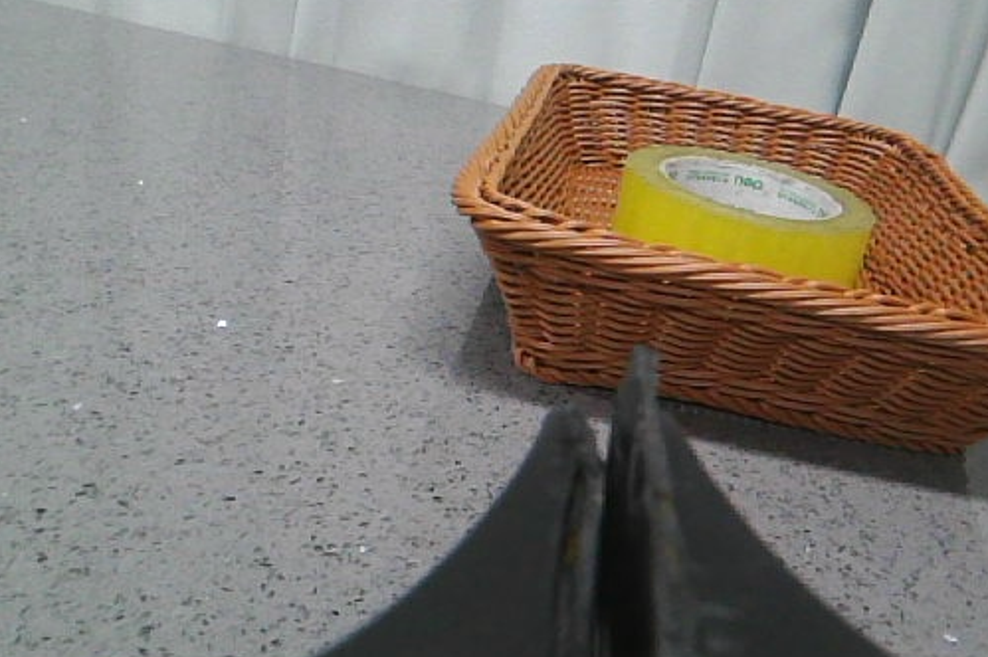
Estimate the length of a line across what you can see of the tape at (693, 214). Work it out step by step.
Actual size ≈ 10.4 cm
Edges: (623, 182), (867, 239)
Size in the image = √((867 - 623)² + (239 - 182)²) = 251 px
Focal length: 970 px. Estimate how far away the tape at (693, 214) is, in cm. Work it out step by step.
Depth = focal length · actual size / size in the image = 970 · 10.4 / 251 = 40.2 cm
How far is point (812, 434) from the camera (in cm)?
36.1
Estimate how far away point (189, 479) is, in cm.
26.1
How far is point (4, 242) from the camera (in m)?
0.370
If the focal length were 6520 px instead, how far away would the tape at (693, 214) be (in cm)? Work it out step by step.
Depth = focal length · actual size / size in the image = 6520 · 10.4 / 251 = 270.2 cm
